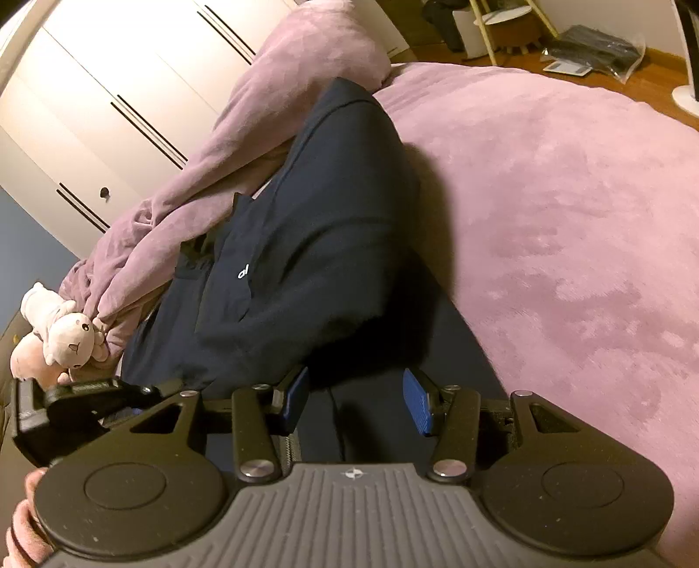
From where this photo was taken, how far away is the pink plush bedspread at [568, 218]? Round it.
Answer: Roughly 16 cm.
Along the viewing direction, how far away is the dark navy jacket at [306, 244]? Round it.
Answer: Roughly 17 cm.
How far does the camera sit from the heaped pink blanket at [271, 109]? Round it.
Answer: Roughly 53 cm.
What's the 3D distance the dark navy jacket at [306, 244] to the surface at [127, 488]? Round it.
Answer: Roughly 15 cm.
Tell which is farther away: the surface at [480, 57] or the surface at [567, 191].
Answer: The surface at [480, 57].
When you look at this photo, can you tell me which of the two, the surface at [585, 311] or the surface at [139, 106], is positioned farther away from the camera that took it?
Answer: The surface at [139, 106].
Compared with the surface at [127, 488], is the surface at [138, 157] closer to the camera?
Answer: No.
